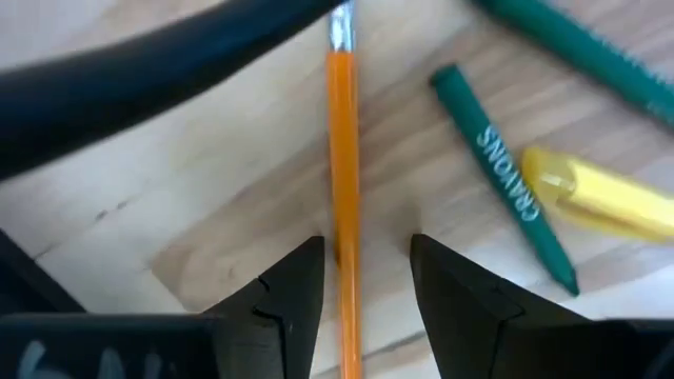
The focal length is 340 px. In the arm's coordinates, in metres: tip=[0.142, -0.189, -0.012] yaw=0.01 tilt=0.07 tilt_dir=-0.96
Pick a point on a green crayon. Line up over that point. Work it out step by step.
Green crayon: at (506, 200)
Going straight down, the gripper lands at: (370, 250)
Offset right in the image ≈ 0.038 m
Offset up in the image ≈ 0.020 m
Image right, in the arm's axes = (cos(yaw), sin(yaw)) = (cos(0.01), sin(0.01)) = (1.000, 0.010)
Image up, in the arm's axes = (-sin(yaw), cos(yaw)) = (-0.010, 1.000)
Move = offset right × image right + offset up × image up = 0.038 × (1.000, 0.010) + 0.020 × (-0.010, 1.000) = (0.038, 0.020) m
New position = tip + move = (0.142, -0.189) + (0.038, 0.020) = (0.180, -0.169) m
Length of the move = √(0.038² + 0.020²) = 0.043 m
Already lined up (within 0.02 m)? 0.043 ≥ 0.02, so no
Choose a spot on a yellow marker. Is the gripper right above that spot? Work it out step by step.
Yellow marker: at (600, 190)
Going straight down, the gripper lands at: (370, 250)
Offset right in the image ≈ 0.061 m
Offset up in the image ≈ 0.025 m
Image right, in the arm's axes = (cos(yaw), sin(yaw)) = (cos(0.01), sin(0.01)) = (1.000, 0.010)
Image up, in the arm's axes = (-sin(yaw), cos(yaw)) = (-0.010, 1.000)
Move = offset right × image right + offset up × image up = 0.061 × (1.000, 0.010) + 0.025 × (-0.010, 1.000) = (0.061, 0.026) m
New position = tip + move = (0.142, -0.189) + (0.061, 0.026) = (0.203, -0.163) m
Length of the move = √(0.061² + 0.026²) = 0.066 m
Lined up (within 0.02 m)? 0.066 ≥ 0.02, so no
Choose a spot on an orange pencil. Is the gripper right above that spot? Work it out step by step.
Orange pencil: at (342, 190)
Going straight down, the gripper lands at: (370, 250)
Offset right in the image ≈ -0.010 m
Offset up in the image ≈ 0.023 m
Image right, in the arm's axes = (cos(yaw), sin(yaw)) = (cos(0.01), sin(0.01)) = (1.000, 0.010)
Image up, in the arm's axes = (-sin(yaw), cos(yaw)) = (-0.010, 1.000)
Move = offset right × image right + offset up × image up = -0.010 × (1.000, 0.010) + 0.023 × (-0.010, 1.000) = (-0.010, 0.023) m
New position = tip + move = (0.142, -0.189) + (-0.010, 0.023) = (0.132, -0.166) m
Length of the move = √((-0.010)² + 0.023²) = 0.025 m
Lined up (within 0.02 m)? 0.025 ≥ 0.02, so no
